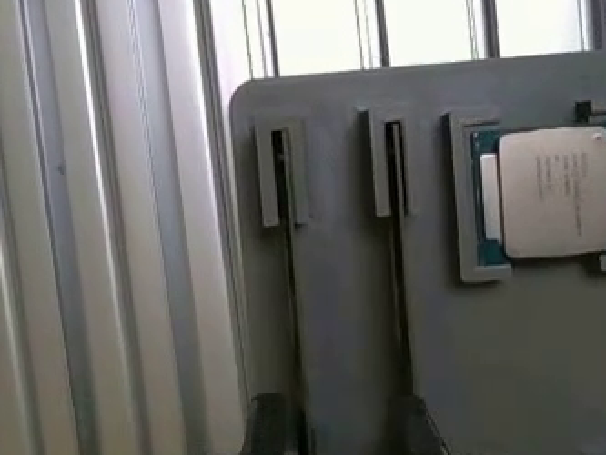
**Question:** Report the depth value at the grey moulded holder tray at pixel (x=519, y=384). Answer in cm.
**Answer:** Maybe 25.9 cm.

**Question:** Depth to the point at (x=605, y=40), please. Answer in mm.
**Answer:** The point at (x=605, y=40) sits about 261 mm away.

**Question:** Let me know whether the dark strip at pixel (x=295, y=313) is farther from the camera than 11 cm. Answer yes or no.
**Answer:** Yes

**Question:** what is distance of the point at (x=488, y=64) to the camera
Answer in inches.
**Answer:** 9.9 in from the camera.

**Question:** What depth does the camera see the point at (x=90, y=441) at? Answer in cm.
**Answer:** It's about 26.8 cm away.

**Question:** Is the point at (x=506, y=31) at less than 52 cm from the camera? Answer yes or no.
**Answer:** Yes

